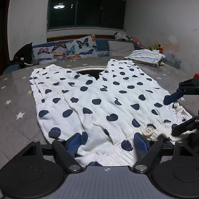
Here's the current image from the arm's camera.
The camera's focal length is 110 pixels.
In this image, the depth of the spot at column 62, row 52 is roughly 174.3 centimetres.
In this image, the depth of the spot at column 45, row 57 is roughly 164.3 centimetres.
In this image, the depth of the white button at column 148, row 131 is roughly 16.3 centimetres.
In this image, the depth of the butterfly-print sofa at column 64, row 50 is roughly 175.4 centimetres.
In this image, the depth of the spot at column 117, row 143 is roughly 14.7 centimetres.
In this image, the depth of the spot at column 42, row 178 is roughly 4.3 centimetres.
